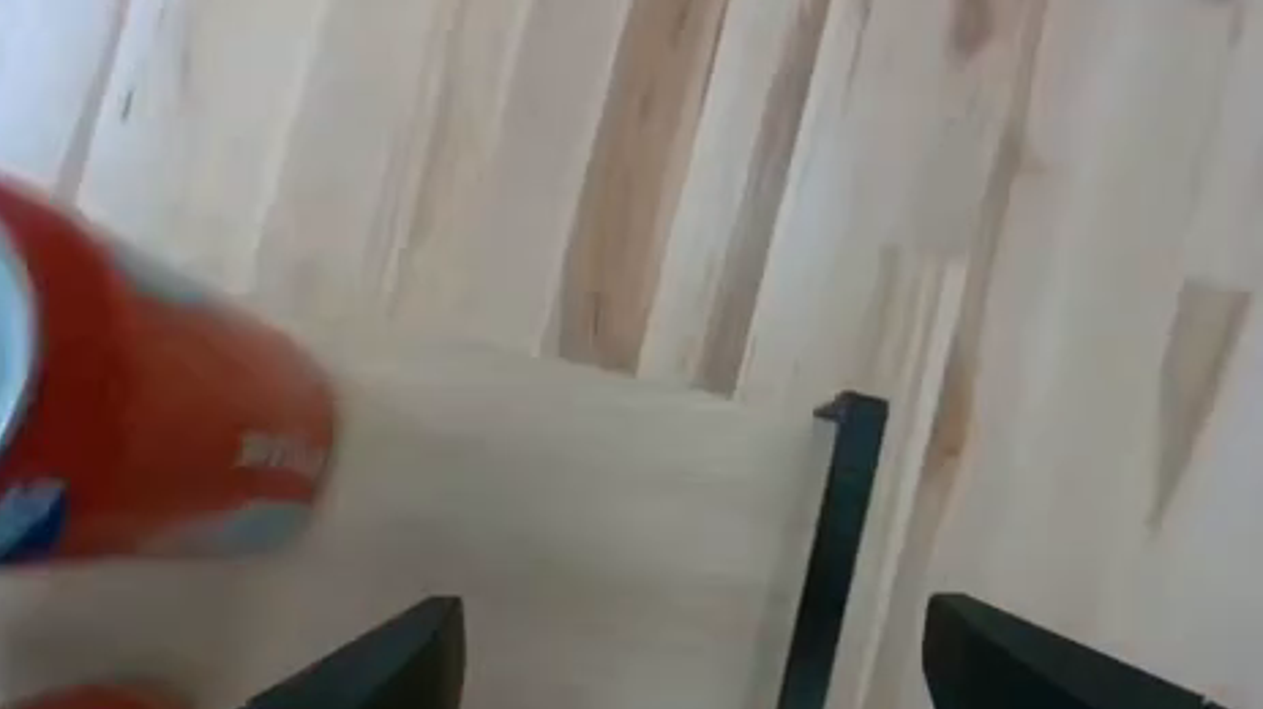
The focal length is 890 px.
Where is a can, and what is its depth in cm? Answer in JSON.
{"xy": [25, 407], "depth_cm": 12.4}
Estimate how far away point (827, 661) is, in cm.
21.0
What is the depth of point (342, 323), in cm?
24.6
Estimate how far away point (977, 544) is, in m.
0.387
